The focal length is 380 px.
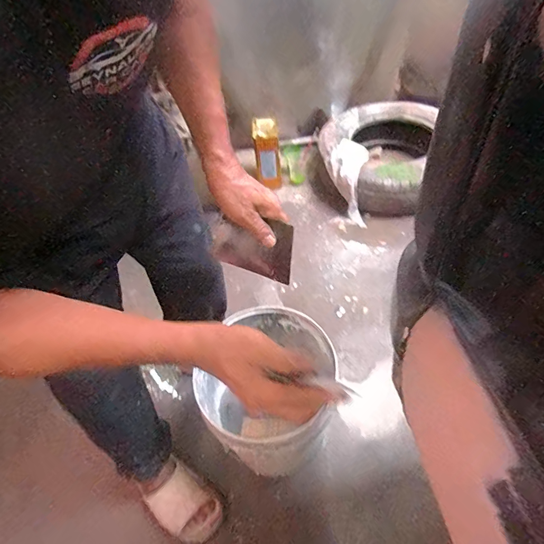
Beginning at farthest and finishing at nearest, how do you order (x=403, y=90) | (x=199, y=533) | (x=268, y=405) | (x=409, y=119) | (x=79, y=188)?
1. (x=403, y=90)
2. (x=409, y=119)
3. (x=199, y=533)
4. (x=79, y=188)
5. (x=268, y=405)

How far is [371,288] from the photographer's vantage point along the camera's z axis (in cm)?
126.6

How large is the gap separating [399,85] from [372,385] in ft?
4.764

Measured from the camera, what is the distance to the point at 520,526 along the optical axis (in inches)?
9.87

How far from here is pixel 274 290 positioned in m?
1.301

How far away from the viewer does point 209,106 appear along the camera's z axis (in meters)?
0.457

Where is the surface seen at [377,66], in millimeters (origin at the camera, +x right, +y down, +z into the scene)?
(501, -978, 1817)

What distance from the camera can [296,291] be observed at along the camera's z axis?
1.284 m

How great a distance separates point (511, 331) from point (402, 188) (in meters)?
1.129

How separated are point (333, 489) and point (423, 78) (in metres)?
1.713

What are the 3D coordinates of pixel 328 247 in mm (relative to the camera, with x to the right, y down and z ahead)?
(208, -90, 1402)

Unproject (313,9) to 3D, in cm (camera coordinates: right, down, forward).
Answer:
(17.5, -110.7, 161.1)

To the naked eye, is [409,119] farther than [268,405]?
Yes

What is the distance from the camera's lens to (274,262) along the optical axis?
533 mm

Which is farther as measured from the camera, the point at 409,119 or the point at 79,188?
the point at 409,119

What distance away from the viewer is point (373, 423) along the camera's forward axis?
98.7 cm

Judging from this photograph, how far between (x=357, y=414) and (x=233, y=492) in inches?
14.35

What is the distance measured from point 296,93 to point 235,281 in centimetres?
96.1

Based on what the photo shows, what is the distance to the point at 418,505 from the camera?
2.820 ft

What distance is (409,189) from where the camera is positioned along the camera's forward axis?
132.9 centimetres

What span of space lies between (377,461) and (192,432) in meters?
0.463

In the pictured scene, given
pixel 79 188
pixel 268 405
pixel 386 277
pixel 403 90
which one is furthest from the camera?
pixel 403 90

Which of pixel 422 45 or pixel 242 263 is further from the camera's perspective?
pixel 422 45
